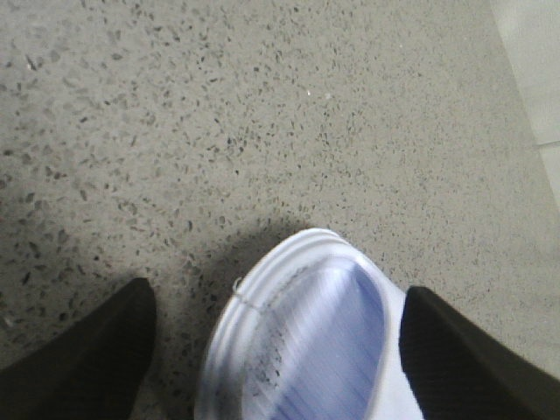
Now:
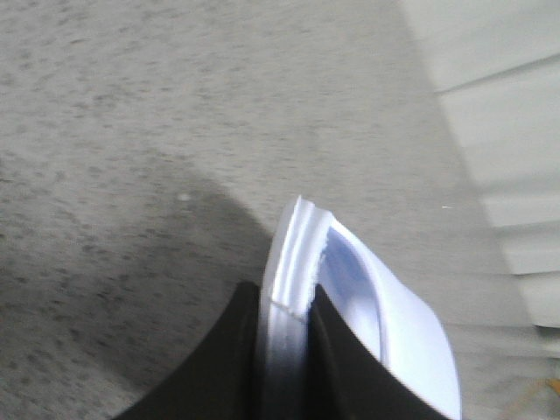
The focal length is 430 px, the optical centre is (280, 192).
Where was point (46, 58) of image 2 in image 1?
[186, 95]
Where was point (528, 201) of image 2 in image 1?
out of view
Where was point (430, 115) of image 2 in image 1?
[531, 169]
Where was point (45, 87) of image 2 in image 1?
[182, 127]
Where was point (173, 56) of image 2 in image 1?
[301, 97]
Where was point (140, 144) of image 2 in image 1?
[266, 193]
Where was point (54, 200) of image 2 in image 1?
[182, 254]
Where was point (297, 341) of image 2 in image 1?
moved
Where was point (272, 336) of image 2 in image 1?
moved
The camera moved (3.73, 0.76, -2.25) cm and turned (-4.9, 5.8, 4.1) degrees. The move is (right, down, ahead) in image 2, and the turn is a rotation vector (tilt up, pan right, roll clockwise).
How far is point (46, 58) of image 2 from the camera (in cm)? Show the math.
Same point in image 1: (186, 95)
Lens distortion: small
With the camera's turn undone = (186, 95) rotated by (4.9, -5.8, -4.1) degrees = (128, 61)
Shift in x = 128 - 46 = 82 px
Pixels from centre = 128 - 280 = -152 px
Depth = (focal length * move right - pixels from centre * move ahead) / shift = (430 * 3.73 - (-152) * (-2.25)) / 82 = (1603.9 - 342) / 82 = 1261.9 / 82 = 15.4 cm
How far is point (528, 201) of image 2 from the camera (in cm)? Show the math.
Same point in image 1: out of view, so can't triangulate
Estimated depth: about 58.4 cm
